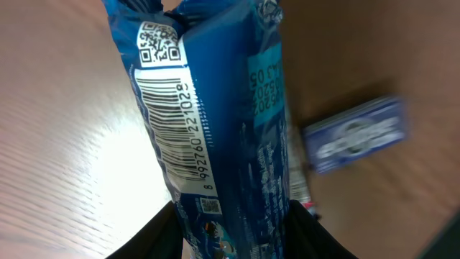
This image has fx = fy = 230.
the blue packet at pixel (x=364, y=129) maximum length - 7.9 cm
